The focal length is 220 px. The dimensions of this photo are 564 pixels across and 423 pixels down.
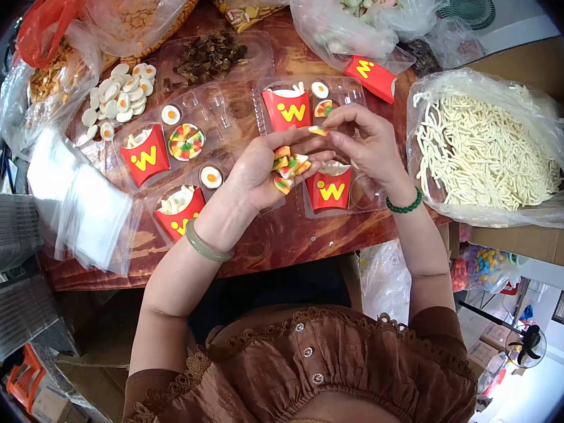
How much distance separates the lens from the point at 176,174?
30.3cm

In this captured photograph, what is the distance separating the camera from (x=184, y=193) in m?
0.306

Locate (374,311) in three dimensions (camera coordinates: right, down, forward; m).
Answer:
(0.319, 0.343, 0.640)

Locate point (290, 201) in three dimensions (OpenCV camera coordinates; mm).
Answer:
(13, -16, 350)

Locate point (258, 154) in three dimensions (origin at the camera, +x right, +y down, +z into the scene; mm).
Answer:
(-26, -63, 231)

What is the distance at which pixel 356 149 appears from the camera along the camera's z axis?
0.254 m

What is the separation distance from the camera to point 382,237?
0.402 meters

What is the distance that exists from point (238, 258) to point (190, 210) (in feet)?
0.364

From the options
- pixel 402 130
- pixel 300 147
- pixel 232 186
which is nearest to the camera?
pixel 232 186

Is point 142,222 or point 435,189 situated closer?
point 142,222

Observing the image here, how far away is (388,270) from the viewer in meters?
0.692

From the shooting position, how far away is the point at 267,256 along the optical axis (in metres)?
0.352

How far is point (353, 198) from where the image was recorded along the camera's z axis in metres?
0.375

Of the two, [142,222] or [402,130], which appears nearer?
[142,222]

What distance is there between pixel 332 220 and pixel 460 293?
6.805 feet

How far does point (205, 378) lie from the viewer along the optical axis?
0.477 ft

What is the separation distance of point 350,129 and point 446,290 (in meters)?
0.294

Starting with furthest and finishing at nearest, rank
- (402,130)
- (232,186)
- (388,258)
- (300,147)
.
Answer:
(388,258) > (402,130) > (300,147) > (232,186)

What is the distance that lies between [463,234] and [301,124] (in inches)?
53.93

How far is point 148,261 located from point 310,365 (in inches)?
11.74

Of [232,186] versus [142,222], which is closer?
[232,186]

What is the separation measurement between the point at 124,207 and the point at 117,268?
0.112 metres

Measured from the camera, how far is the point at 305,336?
20.9 cm
